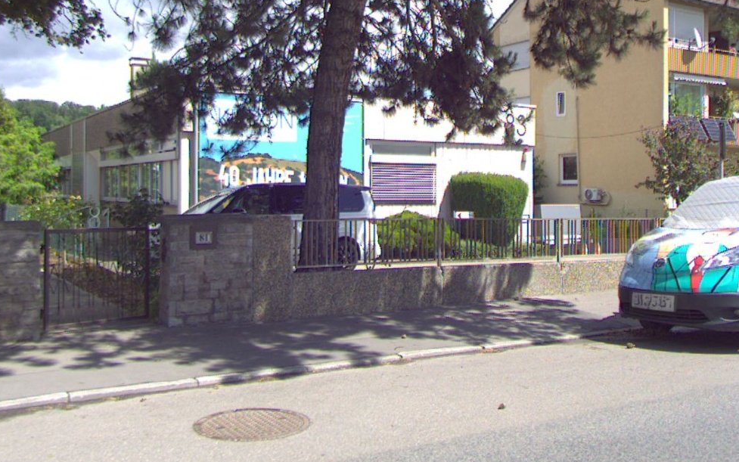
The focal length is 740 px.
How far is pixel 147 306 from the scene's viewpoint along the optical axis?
28.5 feet

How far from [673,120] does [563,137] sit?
21.5ft

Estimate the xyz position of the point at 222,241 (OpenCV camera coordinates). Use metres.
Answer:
(-1.65, 0.11, 8.27)

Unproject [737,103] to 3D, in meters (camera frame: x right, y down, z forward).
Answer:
(16.08, -5.38, 32.67)

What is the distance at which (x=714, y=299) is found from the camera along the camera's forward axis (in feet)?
24.3

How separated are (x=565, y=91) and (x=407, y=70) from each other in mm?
22644

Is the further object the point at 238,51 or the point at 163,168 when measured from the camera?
the point at 163,168

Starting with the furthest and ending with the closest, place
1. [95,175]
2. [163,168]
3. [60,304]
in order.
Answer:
[95,175] → [163,168] → [60,304]

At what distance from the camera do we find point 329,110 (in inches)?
393

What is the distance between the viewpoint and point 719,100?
3210cm

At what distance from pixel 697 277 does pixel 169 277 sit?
17.8ft

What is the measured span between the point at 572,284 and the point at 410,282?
9.64 feet

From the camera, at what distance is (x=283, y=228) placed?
342 inches

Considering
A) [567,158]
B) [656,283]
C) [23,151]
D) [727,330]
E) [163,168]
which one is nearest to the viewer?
[656,283]

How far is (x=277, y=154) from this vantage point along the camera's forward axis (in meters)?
20.5

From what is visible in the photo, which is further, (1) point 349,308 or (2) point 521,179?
(2) point 521,179

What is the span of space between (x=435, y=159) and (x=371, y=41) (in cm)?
1066

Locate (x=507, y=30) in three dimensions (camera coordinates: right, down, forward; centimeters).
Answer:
(684, -956, 3648)

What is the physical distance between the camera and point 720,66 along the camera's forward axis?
104 ft

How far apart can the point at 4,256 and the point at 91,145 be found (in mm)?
22801

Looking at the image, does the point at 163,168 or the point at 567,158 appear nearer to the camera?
the point at 163,168

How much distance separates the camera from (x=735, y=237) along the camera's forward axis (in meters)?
7.55

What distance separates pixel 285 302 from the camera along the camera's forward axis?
8.75 meters
